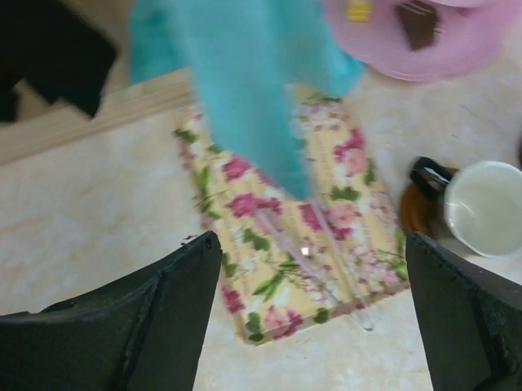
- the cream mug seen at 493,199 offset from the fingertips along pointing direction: 14 centimeters.
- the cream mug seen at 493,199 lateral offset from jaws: 18 centimeters to the right.
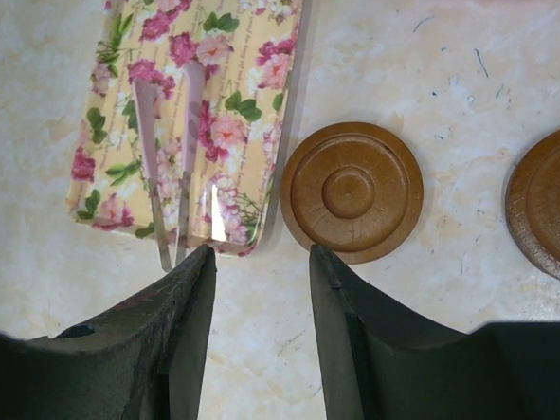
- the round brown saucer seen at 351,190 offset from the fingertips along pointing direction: 13 centimeters.
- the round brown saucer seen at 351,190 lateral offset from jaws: 6 centimeters to the right.
